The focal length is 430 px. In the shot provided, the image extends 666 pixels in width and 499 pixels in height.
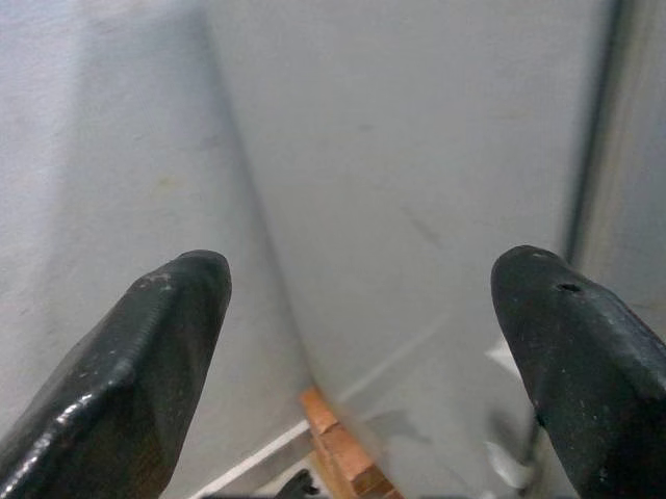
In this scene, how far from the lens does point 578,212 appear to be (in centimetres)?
16.5

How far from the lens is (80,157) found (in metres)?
0.484

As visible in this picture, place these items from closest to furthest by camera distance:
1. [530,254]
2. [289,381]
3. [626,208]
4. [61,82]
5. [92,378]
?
[92,378]
[530,254]
[626,208]
[61,82]
[289,381]

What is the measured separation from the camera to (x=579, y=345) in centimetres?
6.9

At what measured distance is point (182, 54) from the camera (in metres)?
0.496

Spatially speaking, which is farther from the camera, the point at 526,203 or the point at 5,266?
the point at 5,266

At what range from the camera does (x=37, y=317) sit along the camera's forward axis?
52.4cm

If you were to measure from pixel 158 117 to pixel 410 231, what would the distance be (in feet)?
1.267

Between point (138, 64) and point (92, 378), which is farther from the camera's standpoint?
point (138, 64)

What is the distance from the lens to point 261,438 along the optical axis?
0.825 meters

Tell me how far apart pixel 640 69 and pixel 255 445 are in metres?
0.857

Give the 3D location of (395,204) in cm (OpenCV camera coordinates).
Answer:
(3.9, -3.1, 27.0)

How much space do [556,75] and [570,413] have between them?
0.406ft

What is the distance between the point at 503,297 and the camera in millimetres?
98

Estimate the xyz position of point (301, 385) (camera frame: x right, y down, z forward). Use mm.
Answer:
(-67, 259, 827)

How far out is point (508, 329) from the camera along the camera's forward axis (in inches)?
3.74

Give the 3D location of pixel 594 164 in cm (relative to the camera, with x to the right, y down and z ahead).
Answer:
(9.4, -3.2, 15.1)

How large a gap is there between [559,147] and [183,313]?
149 millimetres

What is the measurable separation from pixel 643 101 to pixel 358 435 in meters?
0.627

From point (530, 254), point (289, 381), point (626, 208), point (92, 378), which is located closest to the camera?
point (92, 378)

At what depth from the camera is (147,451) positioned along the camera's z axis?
6.3 centimetres

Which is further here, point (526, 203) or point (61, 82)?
point (61, 82)

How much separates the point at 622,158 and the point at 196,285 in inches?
5.70
